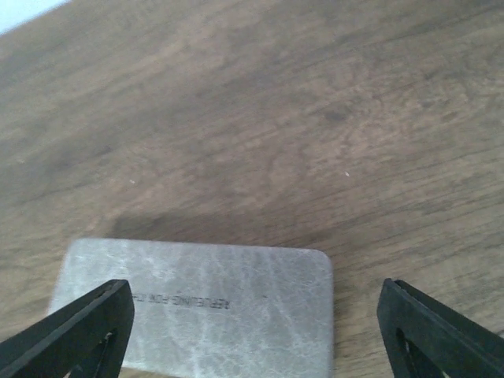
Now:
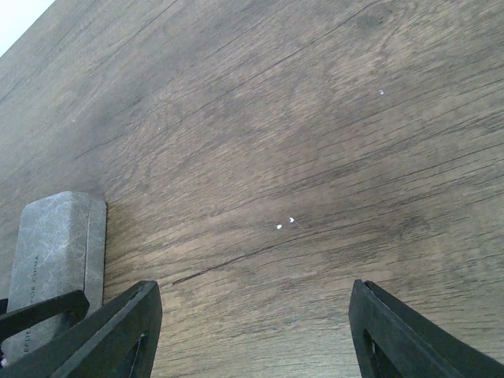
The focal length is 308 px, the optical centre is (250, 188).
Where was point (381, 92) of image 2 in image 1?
[346, 174]
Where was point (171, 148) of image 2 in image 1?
[145, 202]
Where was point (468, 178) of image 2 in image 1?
[415, 248]
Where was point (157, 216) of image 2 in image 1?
hidden
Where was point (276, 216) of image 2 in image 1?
hidden
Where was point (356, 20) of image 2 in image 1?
[323, 113]
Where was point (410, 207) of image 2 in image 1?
[374, 270]
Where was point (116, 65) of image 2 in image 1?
[83, 112]
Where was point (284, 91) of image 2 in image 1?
[263, 162]
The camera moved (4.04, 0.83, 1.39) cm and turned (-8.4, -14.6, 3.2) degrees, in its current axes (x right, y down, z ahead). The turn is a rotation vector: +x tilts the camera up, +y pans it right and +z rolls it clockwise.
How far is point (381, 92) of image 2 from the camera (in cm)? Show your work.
Match in image 1: (346, 174)
Lens distortion: small
Without the rotation = (346, 174) rotated by (8.4, 14.6, -3.2) degrees = (443, 115)
Shift in x = 443 - 381 = 62 px
Pixels from centre = 443 - 250 = 193 px
Depth = (focal length * move right - pixels from centre * move ahead) / shift = (308 * 4.04 - 193 * 1.39) / 62 = (1244.32 - 268.27) / 62 = 976.05 / 62 = 15.7 cm
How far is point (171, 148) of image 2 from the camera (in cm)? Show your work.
Match in image 1: (145, 202)
Lens distortion: small
Without the rotation = (145, 202) rotated by (8.4, 14.6, -3.2) degrees = (227, 160)
Shift in x = 227 - 171 = 56 px
Pixels from centre = 227 - 250 = -23 px
Depth = (focal length * move right - pixels from centre * move ahead) / shift = (308 * 4.04 - (-23) * 1.39) / 56 = (1244.32 - (-31.97)) / 56 = 1276.29 / 56 = 22.8 cm
